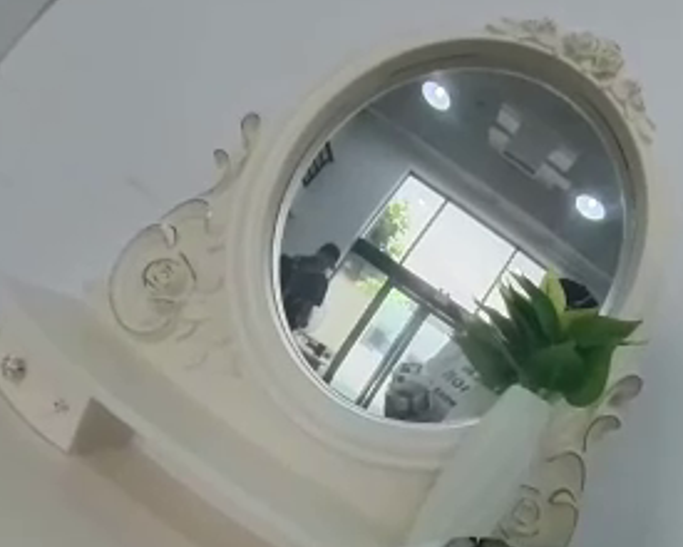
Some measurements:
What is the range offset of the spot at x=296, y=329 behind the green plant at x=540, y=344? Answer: 17.2 centimeters
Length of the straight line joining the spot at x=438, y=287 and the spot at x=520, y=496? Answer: 27.3 centimeters
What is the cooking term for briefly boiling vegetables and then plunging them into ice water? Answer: Blanching
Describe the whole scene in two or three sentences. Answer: A round mirror in an ornate cream frame with carved flowers and scrolls appears at a tilt against a pale wall. A plant with green leaves in a white vase stands in front of it. The glass shows a room with large windows, a person in dark clothing and foliage outside.
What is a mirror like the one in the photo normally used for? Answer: Looking at one's appearance
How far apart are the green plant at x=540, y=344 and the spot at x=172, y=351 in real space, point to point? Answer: 41.9 centimeters
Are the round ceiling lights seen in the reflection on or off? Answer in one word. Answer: On
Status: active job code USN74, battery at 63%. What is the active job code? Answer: USN74
